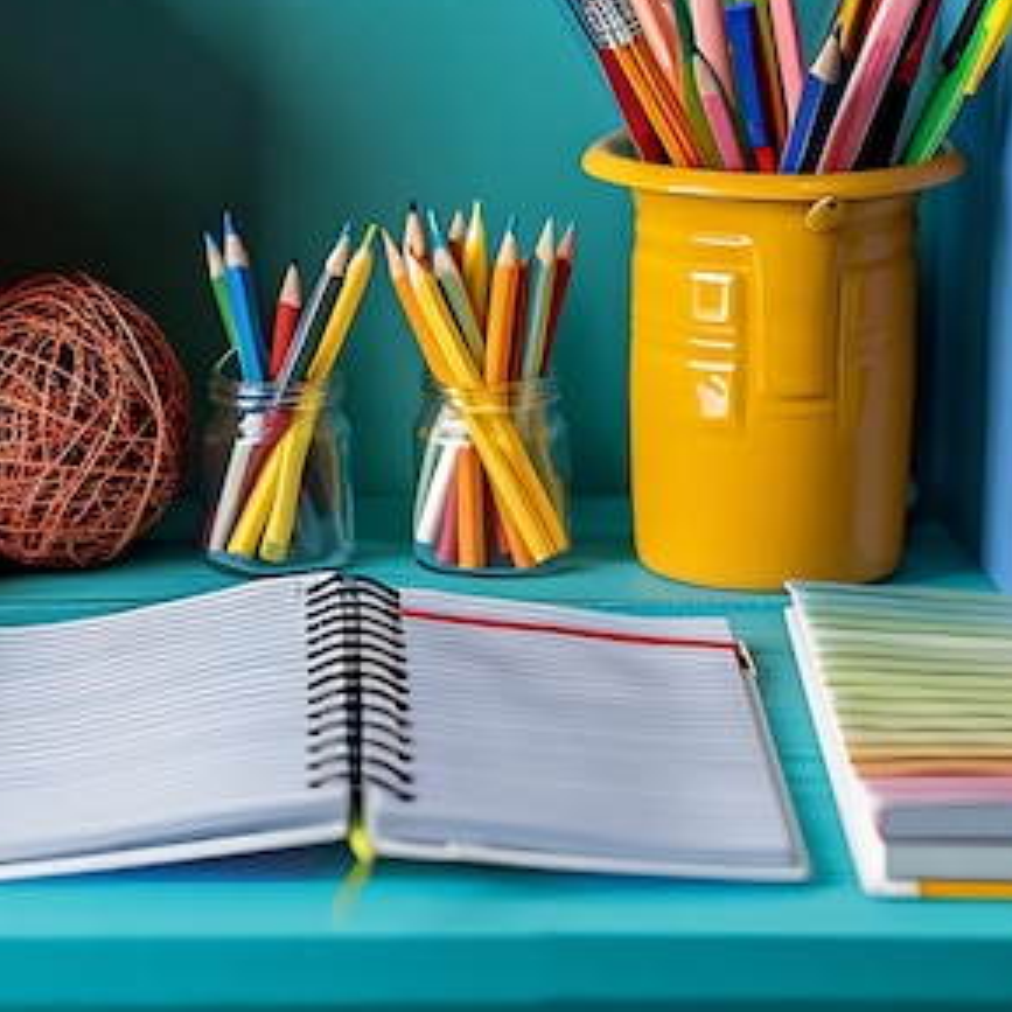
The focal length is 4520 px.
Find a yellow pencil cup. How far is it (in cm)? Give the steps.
Pixel: (772, 365)
Edge pixels: (768, 176), (772, 586)
Apparent span = sqrt((772 - 768)^2 + (586 - 176)^2) = 410 px
True span ≈ 17.0 cm
Depth = focal length * true span / apparent span = 4520 * 17.0 / 410 = 187.4 cm
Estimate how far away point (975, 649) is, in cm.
173.9
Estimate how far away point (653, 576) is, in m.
1.916
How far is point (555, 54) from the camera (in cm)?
202.0
